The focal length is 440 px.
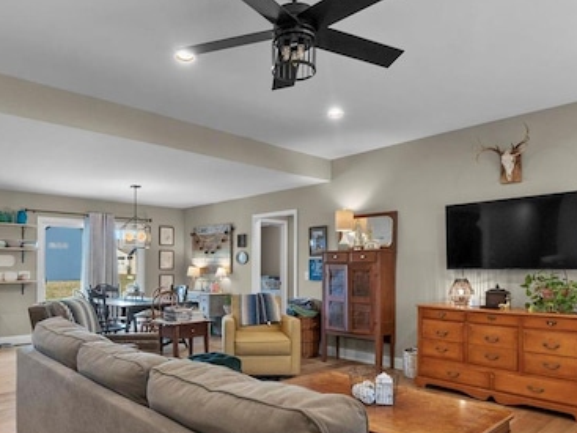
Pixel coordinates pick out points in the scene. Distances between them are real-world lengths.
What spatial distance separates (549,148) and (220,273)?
5.37 m

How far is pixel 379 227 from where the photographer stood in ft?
18.3

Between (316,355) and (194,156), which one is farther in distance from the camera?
(316,355)

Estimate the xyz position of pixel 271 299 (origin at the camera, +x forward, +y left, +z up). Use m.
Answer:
(5.09, 0.21, -0.99)

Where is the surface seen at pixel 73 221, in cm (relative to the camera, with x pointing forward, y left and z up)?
(749, 373, -10)

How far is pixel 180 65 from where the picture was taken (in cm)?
338

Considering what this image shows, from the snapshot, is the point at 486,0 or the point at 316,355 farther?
the point at 316,355

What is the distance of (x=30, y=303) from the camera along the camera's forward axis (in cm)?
684

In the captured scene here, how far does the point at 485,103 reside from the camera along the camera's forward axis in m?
4.24

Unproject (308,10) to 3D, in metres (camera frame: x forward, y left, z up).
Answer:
(2.20, -0.09, 0.95)

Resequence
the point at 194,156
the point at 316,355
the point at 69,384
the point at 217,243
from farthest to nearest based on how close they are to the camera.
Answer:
1. the point at 217,243
2. the point at 316,355
3. the point at 194,156
4. the point at 69,384

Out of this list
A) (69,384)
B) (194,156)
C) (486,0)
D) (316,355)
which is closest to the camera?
(69,384)

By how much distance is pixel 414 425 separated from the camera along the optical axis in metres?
2.19

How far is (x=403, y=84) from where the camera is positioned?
3797 mm

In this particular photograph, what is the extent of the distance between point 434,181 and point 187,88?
291 cm

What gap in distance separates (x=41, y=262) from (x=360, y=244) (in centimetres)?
518

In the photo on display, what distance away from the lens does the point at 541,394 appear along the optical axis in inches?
145

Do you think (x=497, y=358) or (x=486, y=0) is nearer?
(x=486, y=0)

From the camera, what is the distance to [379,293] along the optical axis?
5.08 metres

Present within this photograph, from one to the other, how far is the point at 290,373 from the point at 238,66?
3.10 m

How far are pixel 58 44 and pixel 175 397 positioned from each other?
2790 mm

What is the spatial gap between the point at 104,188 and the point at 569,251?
6006 mm

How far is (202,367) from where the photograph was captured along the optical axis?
134 centimetres
